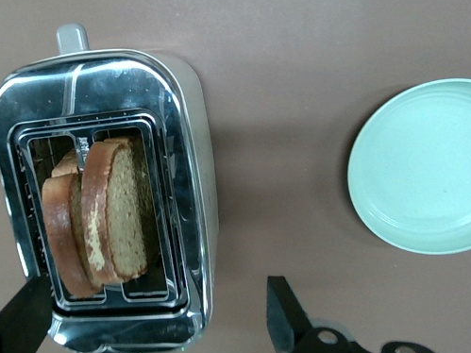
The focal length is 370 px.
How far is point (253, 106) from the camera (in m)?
0.427
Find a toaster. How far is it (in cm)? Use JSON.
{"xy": [74, 99], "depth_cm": 25.7}
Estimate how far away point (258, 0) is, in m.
0.401
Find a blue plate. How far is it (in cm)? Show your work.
Pixel: (416, 156)
Edge pixels: (414, 87), (414, 251)
Size in the image = 251 − 87 = 164 px
True size ≈ 19.0 cm
Depth = focal length × true size / size in the image = 370 × 19.0 / 164 = 42.9 cm
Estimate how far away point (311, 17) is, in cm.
39.8
